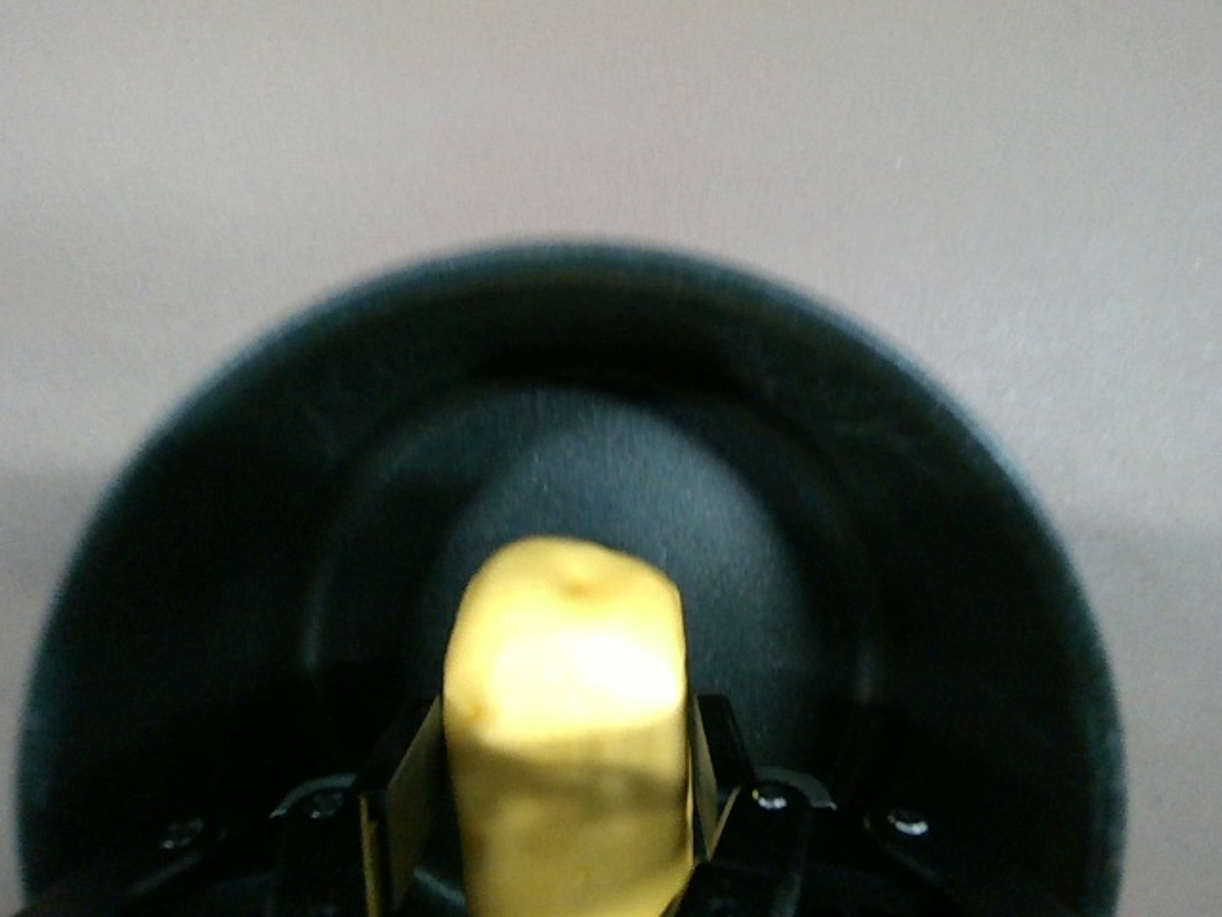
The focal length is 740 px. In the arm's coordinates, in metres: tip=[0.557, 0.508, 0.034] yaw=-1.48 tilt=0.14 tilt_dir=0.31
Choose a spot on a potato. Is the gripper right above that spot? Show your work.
Potato: pixel (569, 734)
Where the gripper would land: (567, 730)
Error right in the picture ≈ 0.003 m
Error up in the picture ≈ 0.007 m
Picture right, in the arm's axes = (cos(yaw), sin(yaw)) = (cos(-1.48), sin(-1.48)) = (0.091, -0.996)
Picture up, in the arm's axes = (-sin(yaw), cos(yaw)) = (0.996, 0.091)
Move = error right × picture right + error up × picture up = 0.003 × (0.091, -0.996) + 0.007 × (0.996, 0.091) = (0.007, -0.002) m
Goal = tip + move = (0.557, 0.508) + (0.007, -0.002) = (0.564, 0.506) m
Distance to move = √(0.007² + (-0.002)²) = 0.007 m
Lined up (within 0.02 m)? 0.007 < 0.02, so yes
